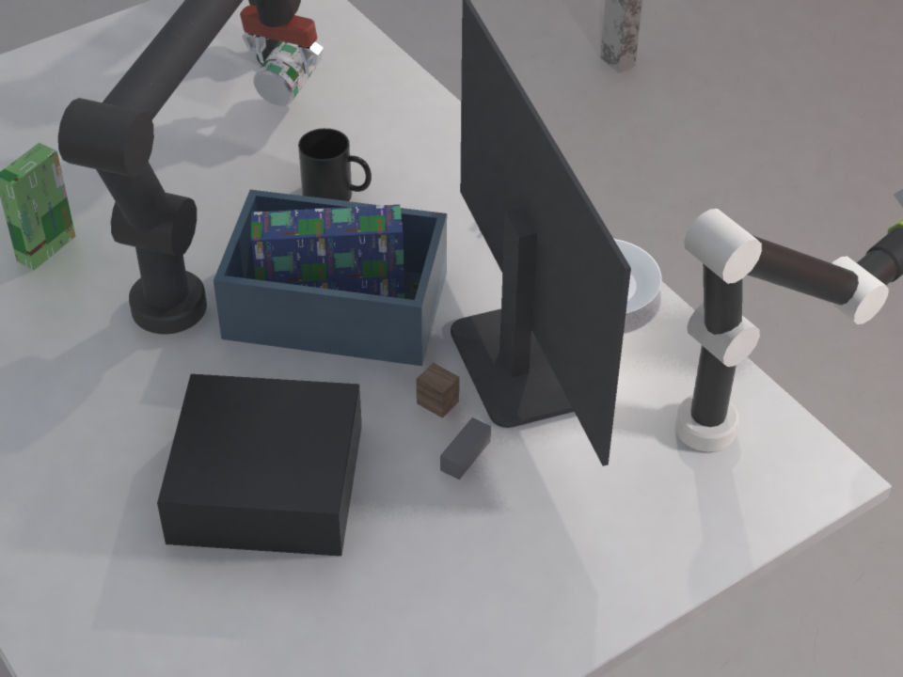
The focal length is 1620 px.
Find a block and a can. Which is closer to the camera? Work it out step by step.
Block: pixel (437, 390), depth ≈ 224.4 cm
Can: pixel (281, 75), depth ≈ 262.6 cm
Compare the depths: 224.4 < 262.6
Closer to the camera: block
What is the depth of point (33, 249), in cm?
245.9
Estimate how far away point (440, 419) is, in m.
2.27
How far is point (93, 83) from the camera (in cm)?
280.8
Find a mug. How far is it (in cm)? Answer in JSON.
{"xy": [328, 165], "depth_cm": 251.5}
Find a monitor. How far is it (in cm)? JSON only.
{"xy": [535, 259], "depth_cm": 217.0}
